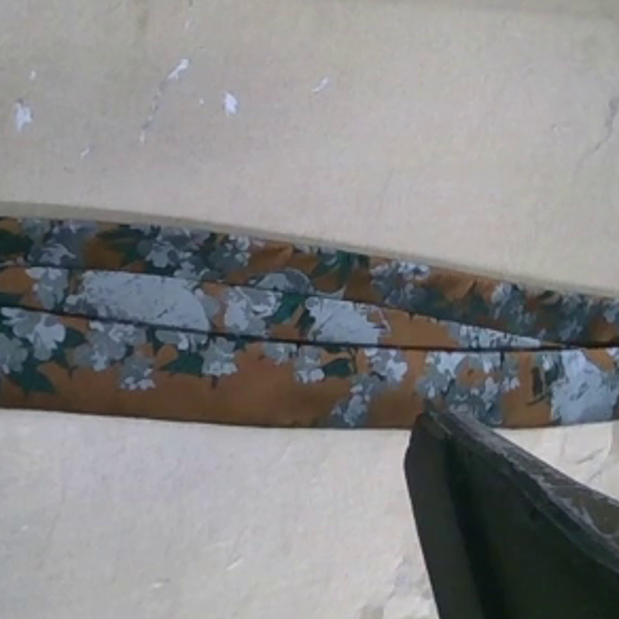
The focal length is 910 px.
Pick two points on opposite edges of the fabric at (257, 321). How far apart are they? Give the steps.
Real size ≈ 6.5 cm
Opposite edges: (257, 240), (258, 424)
Size in the image = sqrt((258 - 257)^2 + (424 - 240)^2) = 184 px
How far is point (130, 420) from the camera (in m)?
0.306
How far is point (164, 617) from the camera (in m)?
0.326
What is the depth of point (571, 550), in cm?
9.7
